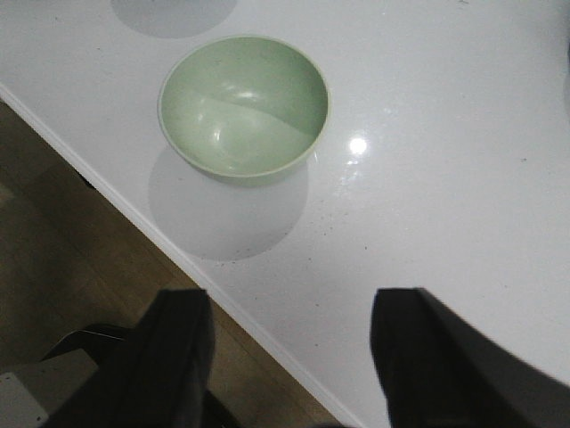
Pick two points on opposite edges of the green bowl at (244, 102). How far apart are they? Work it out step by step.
Physical size ≈ 12.6 cm
Opposite edges: (171, 71), (314, 143)
Apparent size = sqrt((314 - 171)^2 + (143 - 71)^2) = 160 px
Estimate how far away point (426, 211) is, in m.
0.360
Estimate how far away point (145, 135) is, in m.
0.394
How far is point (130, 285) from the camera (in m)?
1.032
